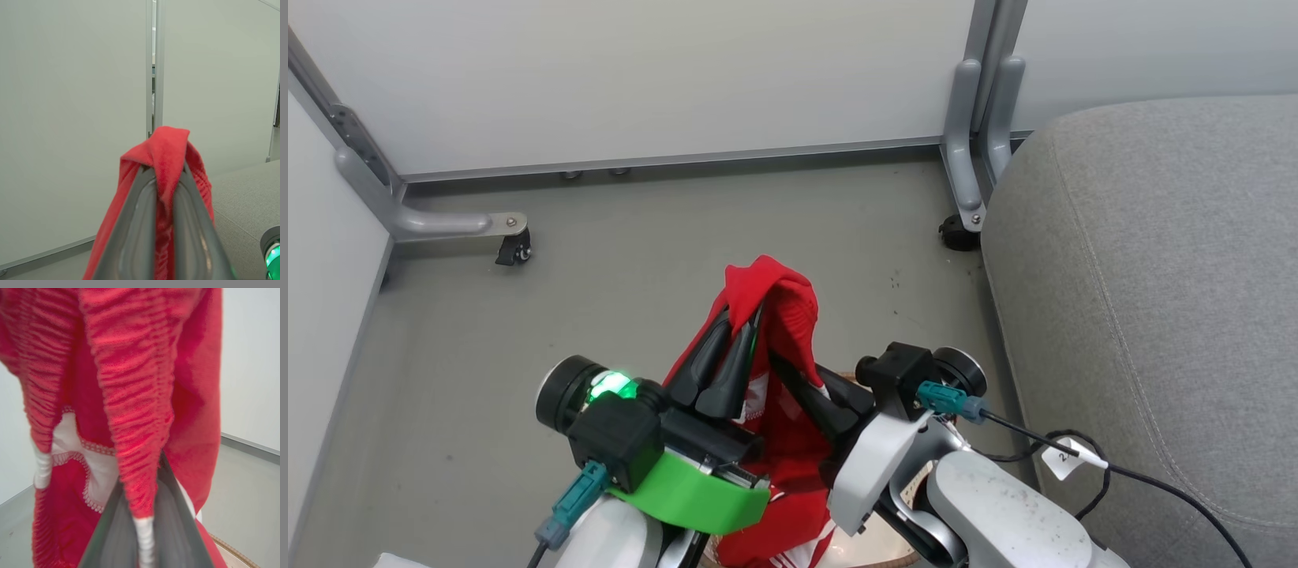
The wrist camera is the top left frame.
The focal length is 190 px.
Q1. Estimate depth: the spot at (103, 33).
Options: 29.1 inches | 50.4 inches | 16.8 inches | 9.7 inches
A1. 29.1 inches

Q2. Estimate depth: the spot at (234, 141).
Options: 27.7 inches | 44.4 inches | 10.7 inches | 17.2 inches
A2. 44.4 inches

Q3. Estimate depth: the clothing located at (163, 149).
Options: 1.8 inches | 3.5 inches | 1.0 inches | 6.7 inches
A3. 3.5 inches

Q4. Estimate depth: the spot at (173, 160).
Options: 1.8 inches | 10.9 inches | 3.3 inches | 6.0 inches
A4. 3.3 inches

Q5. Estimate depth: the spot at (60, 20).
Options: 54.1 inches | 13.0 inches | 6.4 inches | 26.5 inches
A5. 26.5 inches

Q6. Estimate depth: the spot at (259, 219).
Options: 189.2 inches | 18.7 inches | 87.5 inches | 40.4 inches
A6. 18.7 inches

